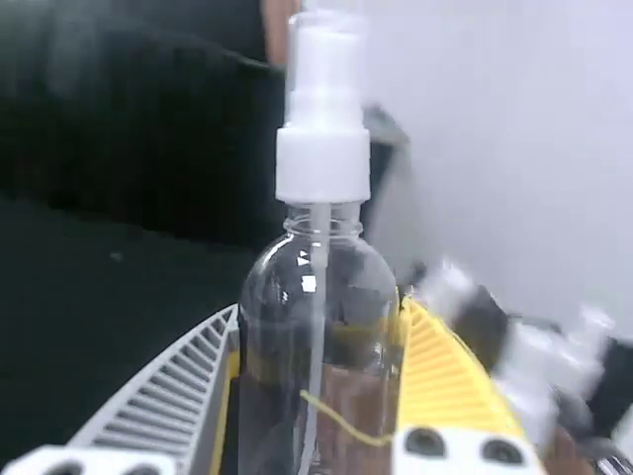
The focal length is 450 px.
How far away from the viewer does the spray bottle @ (x=316, y=296) sit? Measure in centimetres. Answer in a sentence.
=> Seen from the camera, the spray bottle @ (x=316, y=296) lies at a depth of 10.9 centimetres.
Range to the spot at pixel (x=243, y=257)? Measure in centimetres. Answer in a sentence.
=> From the viewpoint of this photo, the spot at pixel (x=243, y=257) is 45.7 centimetres away.
What's the length of the vector from the spray bottle @ (x=316, y=296) to the spot at pixel (x=626, y=155)? Measure in centimetres. Answer in a sentence.
=> The estimated distance from the spot at pixel (x=626, y=155) to the spray bottle @ (x=316, y=296) is 102.1 centimetres.
Tell me the distance between the spot at pixel (x=137, y=148) and the spot at pixel (x=324, y=406). Measure in centimetres. Answer in a sentence.
=> A straight line from the spot at pixel (x=137, y=148) to the spot at pixel (x=324, y=406) would be 55.2 centimetres long.
What is the distance between the camera and the spot at pixel (x=153, y=328)? Measure in centimetres. Answer in a sentence.
=> Relative to the camera, the spot at pixel (x=153, y=328) sits at a depth of 32.9 centimetres.
